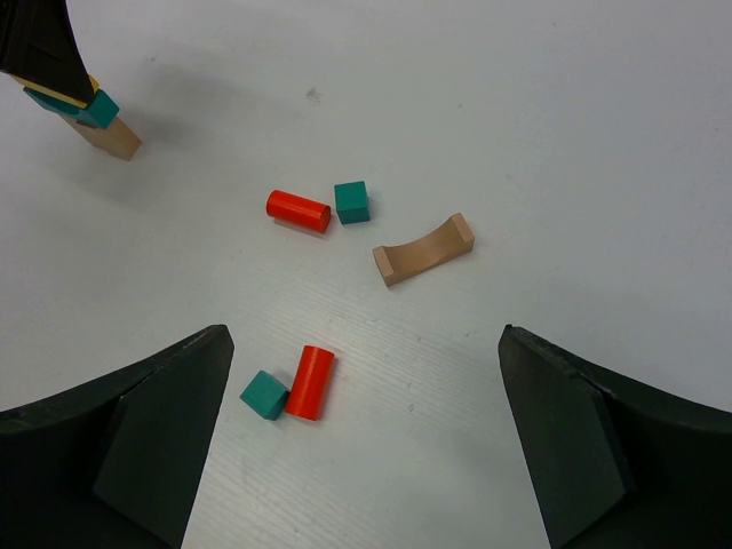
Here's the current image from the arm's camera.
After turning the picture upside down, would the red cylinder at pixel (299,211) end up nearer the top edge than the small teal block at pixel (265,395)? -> no
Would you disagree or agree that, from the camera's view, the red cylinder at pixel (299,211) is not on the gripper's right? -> agree
